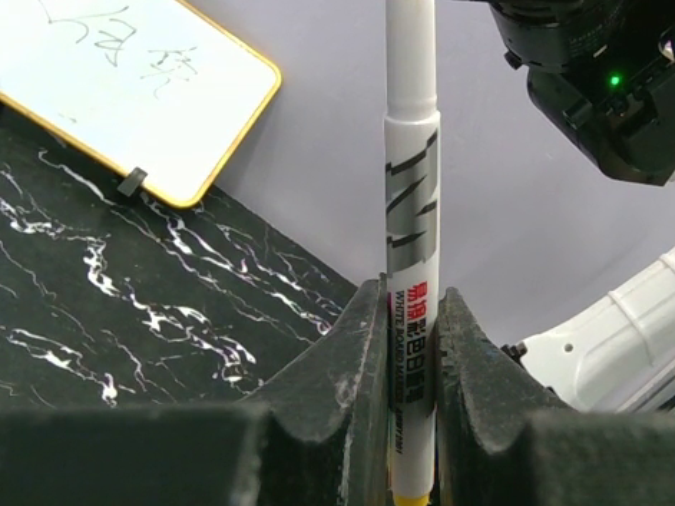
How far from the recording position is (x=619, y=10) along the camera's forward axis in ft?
0.801

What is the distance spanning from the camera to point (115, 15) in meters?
0.643

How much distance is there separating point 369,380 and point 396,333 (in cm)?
2.9

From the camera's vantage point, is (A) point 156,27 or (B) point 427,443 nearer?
(B) point 427,443

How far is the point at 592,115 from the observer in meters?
0.264

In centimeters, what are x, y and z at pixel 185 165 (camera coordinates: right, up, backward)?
(-14.4, 8.5, -62.2)

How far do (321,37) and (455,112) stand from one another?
17.0cm

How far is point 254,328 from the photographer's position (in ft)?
1.890

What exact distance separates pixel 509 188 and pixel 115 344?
0.450 meters

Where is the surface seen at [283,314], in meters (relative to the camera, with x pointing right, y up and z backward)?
(-0.050, -0.059, -0.614)

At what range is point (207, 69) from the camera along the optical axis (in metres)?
0.666

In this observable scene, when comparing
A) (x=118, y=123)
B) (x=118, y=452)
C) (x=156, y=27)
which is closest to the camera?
(x=118, y=452)

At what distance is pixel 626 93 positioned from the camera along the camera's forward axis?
9.79 inches

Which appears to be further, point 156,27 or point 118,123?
point 156,27

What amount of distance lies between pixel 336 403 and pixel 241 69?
2.127 ft

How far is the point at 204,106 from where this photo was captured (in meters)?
0.650

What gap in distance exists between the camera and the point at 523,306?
2.491ft

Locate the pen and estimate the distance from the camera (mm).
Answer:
(410, 164), 105 mm
